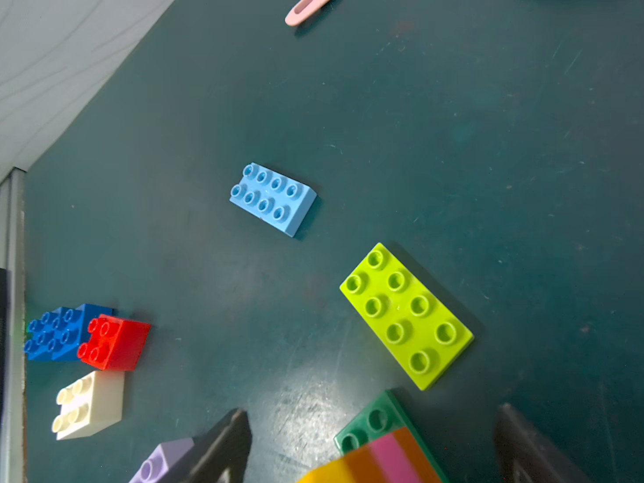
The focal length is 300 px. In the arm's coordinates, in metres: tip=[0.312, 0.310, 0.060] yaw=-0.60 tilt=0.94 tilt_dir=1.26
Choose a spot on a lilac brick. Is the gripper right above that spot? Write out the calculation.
Lilac brick: pixel (166, 455)
Going straight down, the gripper lands at: (395, 422)
Error right in the image ≈ -0.128 m
Error up in the image ≈ -0.018 m
Image right, in the arm's axes = (cos(yaw), sin(yaw)) = (cos(-0.60), sin(-0.60)) = (0.825, -0.565)
Image up, in the arm's axes = (-sin(yaw), cos(yaw)) = (0.565, 0.825)
Move = error right · image right + error up · image up = -0.128 · (0.825, -0.565) + (-0.018) · (0.565, 0.825) = (-0.116, 0.057) m
Goal = tip + move = (0.312, 0.310) + (-0.116, 0.057) = (0.196, 0.367) m
Distance to move = √((-0.116)² + 0.057²) = 0.129 m
Lined up (within 0.02 m)? 0.129 ≥ 0.02, so no
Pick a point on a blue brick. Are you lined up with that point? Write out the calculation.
Blue brick: pixel (268, 194)
Going straight down, the gripper lands at: (395, 422)
Error right in the image ≈ -0.086 m
Error up in the image ≈ 0.129 m
Image right, in the arm's axes = (cos(yaw), sin(yaw)) = (cos(-0.60), sin(-0.60)) = (0.825, -0.565)
Image up, in the arm's axes = (-sin(yaw), cos(yaw)) = (0.565, 0.825)
Move = error right · image right + error up · image up = -0.086 · (0.825, -0.565) + 0.129 · (0.565, 0.825) = (0.002, 0.155) m
Goal = tip + move = (0.312, 0.310) + (0.002, 0.155) = (0.314, 0.465) m
Distance to move = √(0.002² + 0.155²) = 0.155 m
Lined up (within 0.02 m)? 0.155 ≥ 0.02, so no
